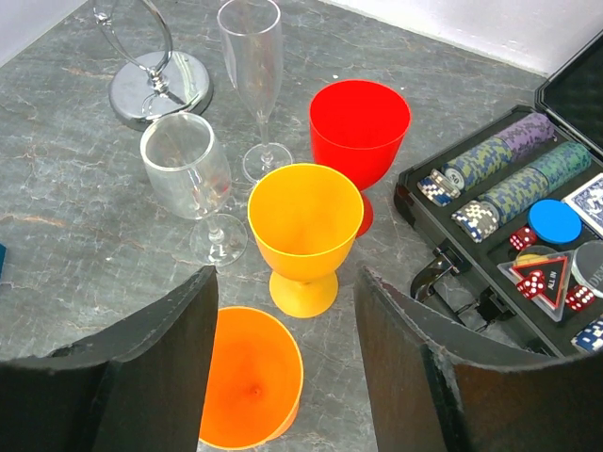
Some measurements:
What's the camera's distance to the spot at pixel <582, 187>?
436 mm

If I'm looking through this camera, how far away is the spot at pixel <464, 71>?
604 mm

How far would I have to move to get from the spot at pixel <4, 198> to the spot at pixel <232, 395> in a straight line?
405 mm

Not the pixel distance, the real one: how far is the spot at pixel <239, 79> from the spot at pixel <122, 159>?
241 mm

